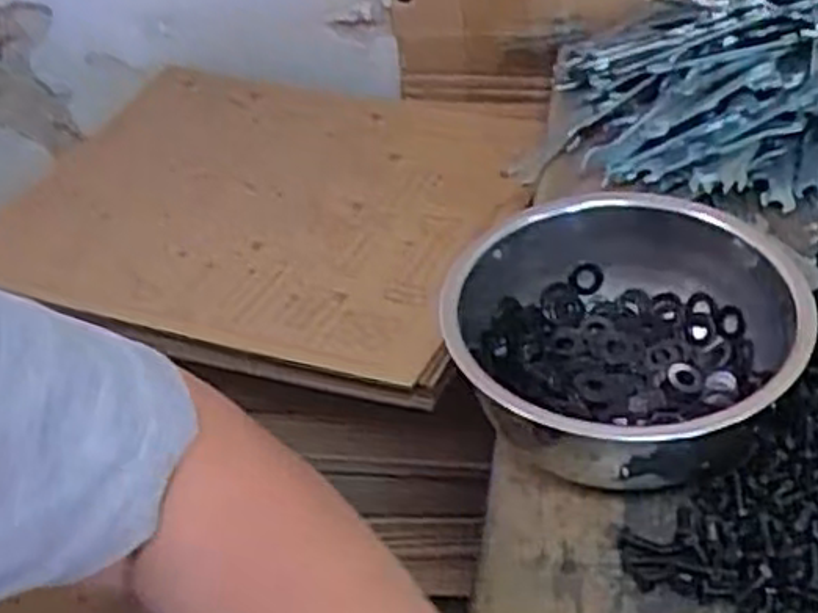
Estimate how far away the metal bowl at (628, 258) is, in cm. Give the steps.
Edges: (438, 325), (817, 325)
True span: about 18.6 cm
Span in the image = 817 - 438 = 379 px
Focal length: about 1020 px
Depth = focal length * true span / span in the image = 1020 * 18.6 / 379 = 50.1 cm
